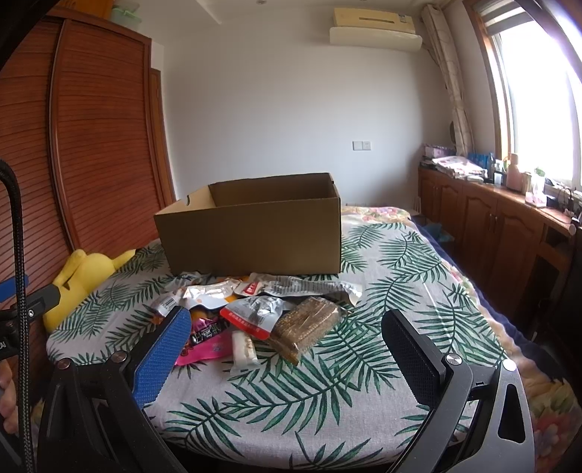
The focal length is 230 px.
The spot at pixel (221,170) sits 7.0 feet from the camera.
From where the picture was taken, the spot at pixel (440,137) is about 5.8 feet away.
Out of the spot at pixel (378,412) and the spot at pixel (408,77), the one further from the camera is the spot at pixel (408,77).
Between the spot at pixel (302,160) and the spot at pixel (350,312), the lens is nearest to the spot at pixel (350,312).
Relative to the camera, the spot at pixel (255,155) sits at a depth of 6.7 feet.
The spot at pixel (302,160) lies at a distance from the spot at pixel (350,312) of about 6.4 feet.
